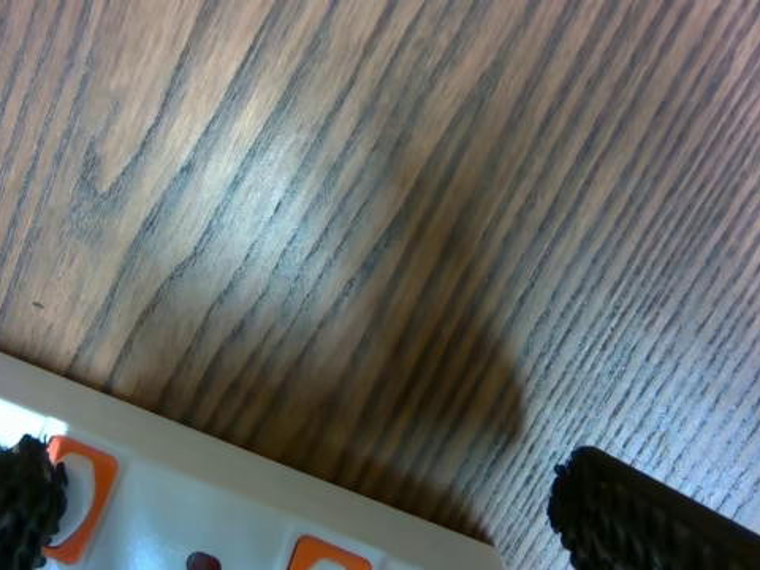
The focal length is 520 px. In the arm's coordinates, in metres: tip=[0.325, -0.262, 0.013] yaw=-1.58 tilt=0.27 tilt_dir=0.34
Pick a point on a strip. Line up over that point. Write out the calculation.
Strip: at (182, 477)
Where the gripper would land: (327, 419)
Gap right in the image ≈ -0.027 m
Gap up in the image ≈ -0.005 m
Image right, in the arm's axes = (cos(yaw), sin(yaw)) = (cos(-1.58), sin(-1.58)) = (-0.009, -1.000)
Image up, in the arm's axes = (-sin(yaw), cos(yaw)) = (1.000, -0.009)
Move = gap right * image right + gap up * image up = -0.027 * (-0.009, -1.000) + (-0.005) * (1.000, -0.009) = (-0.005, 0.027) m
Goal = tip + move = (0.325, -0.262) + (-0.005, 0.027) = (0.320, -0.235) m
Length of the move = sqrt((-0.005)^2 + 0.027^2) = 0.027 m
Lined up to begin with (within 0.02 m)? 0.027 >= 0.02, so no
